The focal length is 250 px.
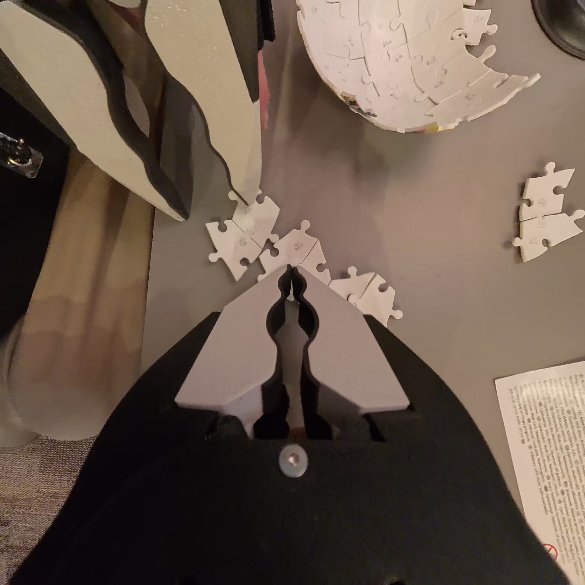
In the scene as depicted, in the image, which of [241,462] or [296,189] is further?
[296,189]

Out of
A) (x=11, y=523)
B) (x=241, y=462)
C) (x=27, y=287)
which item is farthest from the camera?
(x=11, y=523)

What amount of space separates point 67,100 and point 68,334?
131mm

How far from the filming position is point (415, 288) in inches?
6.19

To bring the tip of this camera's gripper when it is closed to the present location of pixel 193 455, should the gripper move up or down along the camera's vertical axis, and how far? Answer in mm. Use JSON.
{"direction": "down", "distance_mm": 48}

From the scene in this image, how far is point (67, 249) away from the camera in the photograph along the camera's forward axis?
153mm

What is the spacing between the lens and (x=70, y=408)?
6.49 inches

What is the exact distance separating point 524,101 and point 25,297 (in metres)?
0.34

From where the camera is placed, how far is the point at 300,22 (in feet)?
0.40

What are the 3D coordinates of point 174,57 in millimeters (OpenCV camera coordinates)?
(-41, -82, 86)

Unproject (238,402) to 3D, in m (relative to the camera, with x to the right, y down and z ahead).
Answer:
(-0.014, 0.029, 0.065)

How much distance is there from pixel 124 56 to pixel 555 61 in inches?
10.86

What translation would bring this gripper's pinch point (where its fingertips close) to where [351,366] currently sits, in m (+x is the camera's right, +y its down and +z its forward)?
(0.018, 0.037, -0.078)

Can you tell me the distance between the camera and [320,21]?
137 mm

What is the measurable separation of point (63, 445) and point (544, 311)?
4.090 feet

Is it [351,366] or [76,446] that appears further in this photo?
[76,446]

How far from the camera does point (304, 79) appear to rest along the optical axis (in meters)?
0.16

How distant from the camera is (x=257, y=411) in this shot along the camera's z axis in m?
0.07

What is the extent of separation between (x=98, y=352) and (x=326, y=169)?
0.20 meters

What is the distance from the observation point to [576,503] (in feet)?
0.50

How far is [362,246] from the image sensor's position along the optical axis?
15.8 centimetres

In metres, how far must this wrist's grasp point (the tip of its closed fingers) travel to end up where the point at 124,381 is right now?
0.15

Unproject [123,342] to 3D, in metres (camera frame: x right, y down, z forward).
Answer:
(-0.120, 0.036, 0.175)

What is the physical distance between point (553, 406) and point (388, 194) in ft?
0.56

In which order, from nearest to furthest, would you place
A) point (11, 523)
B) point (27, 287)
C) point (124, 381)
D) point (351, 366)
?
point (351, 366) < point (27, 287) < point (124, 381) < point (11, 523)

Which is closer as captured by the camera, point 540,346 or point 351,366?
point 351,366

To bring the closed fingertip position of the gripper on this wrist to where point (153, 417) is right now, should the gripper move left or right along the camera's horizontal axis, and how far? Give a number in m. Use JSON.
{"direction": "left", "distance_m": 0.035}
